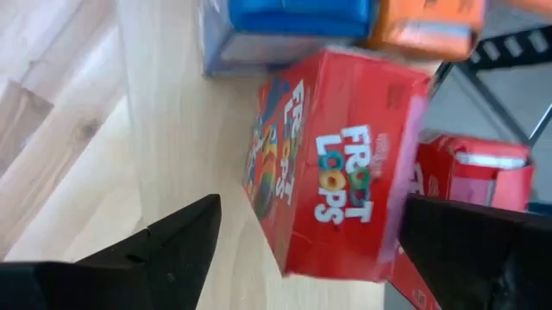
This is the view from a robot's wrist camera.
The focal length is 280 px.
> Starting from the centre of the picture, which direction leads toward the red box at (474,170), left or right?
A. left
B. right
B
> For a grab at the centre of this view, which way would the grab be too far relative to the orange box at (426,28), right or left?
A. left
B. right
A
